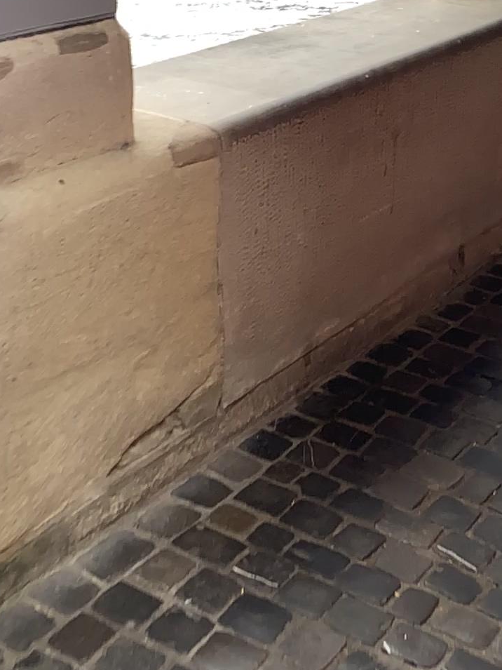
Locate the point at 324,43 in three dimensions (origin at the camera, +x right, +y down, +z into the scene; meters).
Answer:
(0.17, -0.69, 2.60)

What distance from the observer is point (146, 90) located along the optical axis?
7.29 ft

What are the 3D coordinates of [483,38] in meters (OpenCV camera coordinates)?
(0.59, -0.75, 2.77)

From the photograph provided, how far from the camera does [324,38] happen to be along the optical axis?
2.64m

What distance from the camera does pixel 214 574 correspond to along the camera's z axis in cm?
199

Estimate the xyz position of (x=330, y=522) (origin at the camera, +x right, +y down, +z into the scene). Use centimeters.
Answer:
(15, 35, 212)

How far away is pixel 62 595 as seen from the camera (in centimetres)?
195

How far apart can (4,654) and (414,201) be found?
1.45 meters

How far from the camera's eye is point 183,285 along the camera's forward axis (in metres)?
2.12

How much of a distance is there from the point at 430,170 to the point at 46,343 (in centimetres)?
125

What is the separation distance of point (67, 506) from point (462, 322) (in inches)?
48.3

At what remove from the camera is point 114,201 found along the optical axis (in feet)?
6.26

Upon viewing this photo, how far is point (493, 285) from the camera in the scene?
10.0 feet

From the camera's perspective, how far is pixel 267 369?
2.44 m

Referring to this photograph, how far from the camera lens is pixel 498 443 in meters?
2.35
